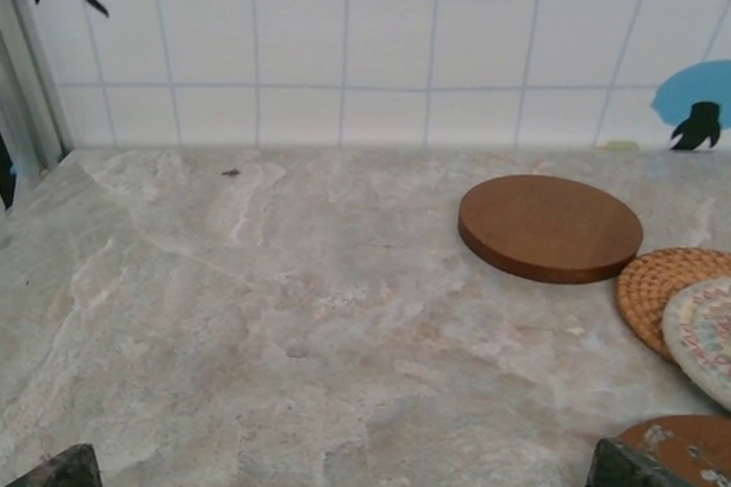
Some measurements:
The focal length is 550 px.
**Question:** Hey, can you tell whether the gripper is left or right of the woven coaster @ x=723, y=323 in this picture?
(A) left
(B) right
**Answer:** A

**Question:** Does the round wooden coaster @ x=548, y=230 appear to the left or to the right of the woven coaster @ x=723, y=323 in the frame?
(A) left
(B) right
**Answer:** A

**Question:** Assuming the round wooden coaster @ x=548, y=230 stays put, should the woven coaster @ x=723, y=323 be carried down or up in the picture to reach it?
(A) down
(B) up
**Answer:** B

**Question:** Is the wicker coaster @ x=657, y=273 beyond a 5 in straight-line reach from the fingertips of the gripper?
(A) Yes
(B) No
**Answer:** A

